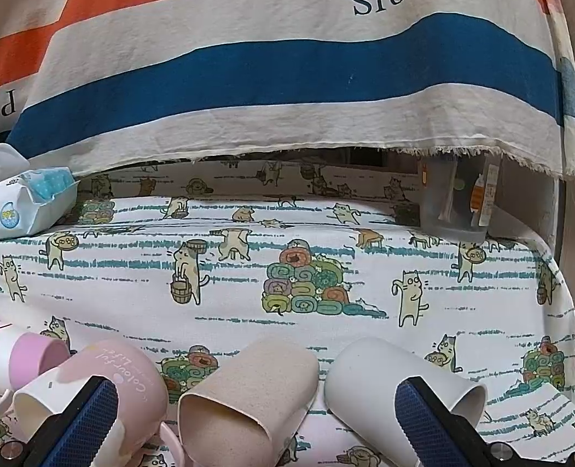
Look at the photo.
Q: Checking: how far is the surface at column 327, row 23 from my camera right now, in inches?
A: Approximately 11.3 inches.
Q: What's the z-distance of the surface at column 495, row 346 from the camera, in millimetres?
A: The depth is 298 millimetres.
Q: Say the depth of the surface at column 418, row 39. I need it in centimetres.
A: It's 23.9 centimetres away.
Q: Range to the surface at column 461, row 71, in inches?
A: Approximately 8.4 inches.
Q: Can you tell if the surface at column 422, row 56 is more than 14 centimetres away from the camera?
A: Yes
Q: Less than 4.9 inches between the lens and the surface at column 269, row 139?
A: No
